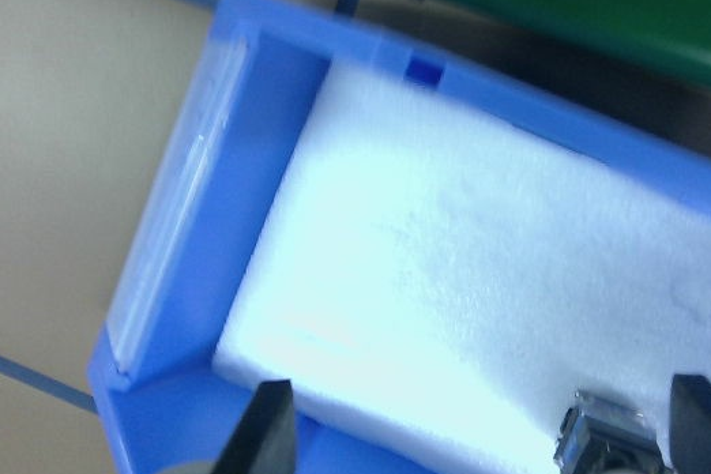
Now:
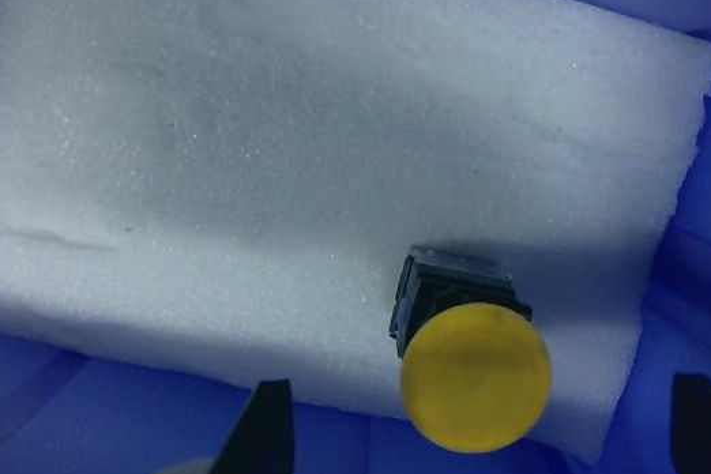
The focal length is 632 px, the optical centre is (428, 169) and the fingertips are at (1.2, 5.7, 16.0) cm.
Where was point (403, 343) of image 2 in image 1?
out of view
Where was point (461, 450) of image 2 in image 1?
out of view
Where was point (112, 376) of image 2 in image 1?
[337, 442]
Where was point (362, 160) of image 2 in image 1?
[547, 318]
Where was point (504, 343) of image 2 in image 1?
out of view
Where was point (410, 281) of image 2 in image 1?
[578, 425]
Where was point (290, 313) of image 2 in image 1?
[476, 422]
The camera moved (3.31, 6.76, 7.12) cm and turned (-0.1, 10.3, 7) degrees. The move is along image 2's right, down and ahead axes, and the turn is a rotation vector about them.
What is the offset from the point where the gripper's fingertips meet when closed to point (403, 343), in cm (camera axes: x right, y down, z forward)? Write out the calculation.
Match in image 1: out of view, so can't triangulate
Depth by eye ≈ 19.3 cm
Right of the camera = (x - centre x) · depth / focal length = (403 - 428) · 19.3 / 632 = -0.8 cm
Down from the camera = (y - centre y) · depth / focal length = (343 - 169) · 19.3 / 632 = 5.3 cm
From the fingertips = (right, down, depth) - fingertips = (-0.8, 5.3, 19.3) - (1.2, 5.7, 16.0) = (-2.0, -0.4, 3.3) cm
Between the fingers? no
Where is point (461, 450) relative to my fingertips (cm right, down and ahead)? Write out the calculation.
Match in image 1: out of view, so can't triangulate
Depth by eye ≈ 15.9 cm
Right of the camera = (x - centre x) · depth / focal length = (461 - 428) · 15.9 / 632 = 0.8 cm
Down from the camera = (y - centre y) · depth / focal length = (450 - 169) · 15.9 / 632 = 7.1 cm
From the fingertips = (right, down, depth) - fingertips = (0.8, 7.1, 15.9) - (1.2, 5.7, 16.0) = (-0.4, 1.4, -0.1) cm
Between the fingers? maybe
